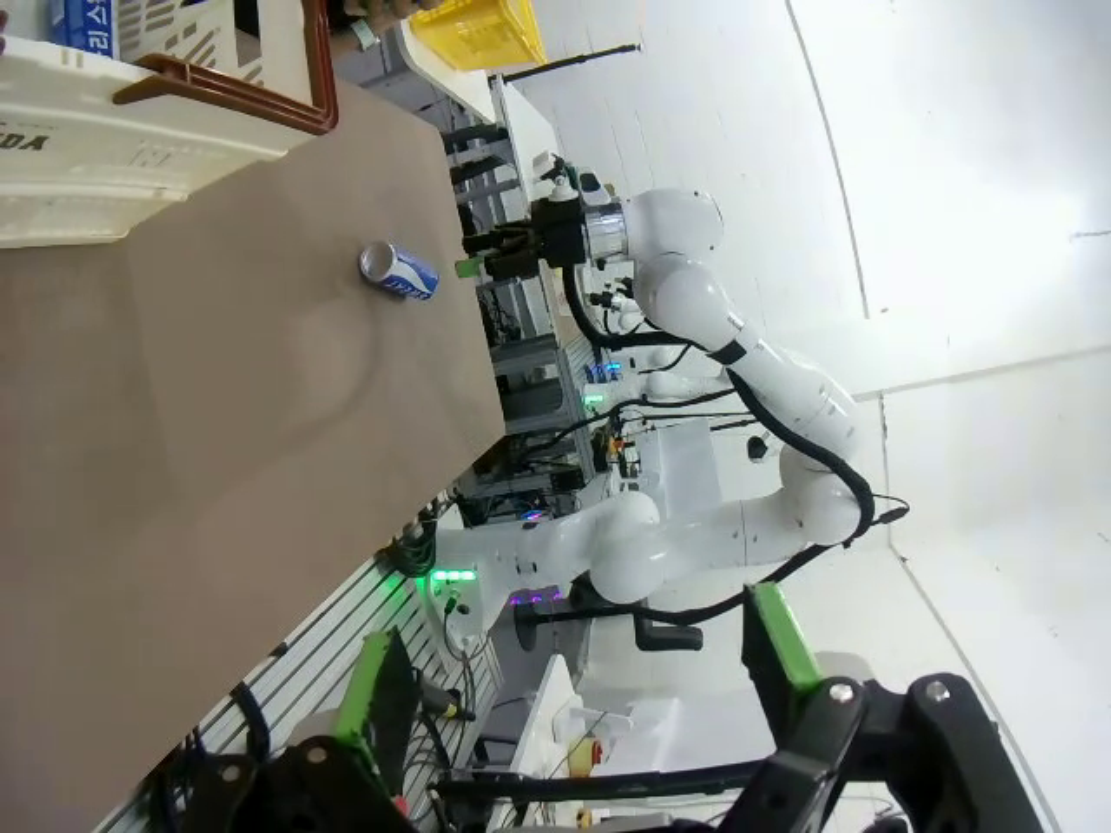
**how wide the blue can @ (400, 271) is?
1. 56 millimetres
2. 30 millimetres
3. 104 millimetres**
1. 56 millimetres

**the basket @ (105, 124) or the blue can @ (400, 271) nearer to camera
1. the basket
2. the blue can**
1. the basket

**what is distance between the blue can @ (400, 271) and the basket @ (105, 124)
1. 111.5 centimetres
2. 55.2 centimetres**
2. 55.2 centimetres

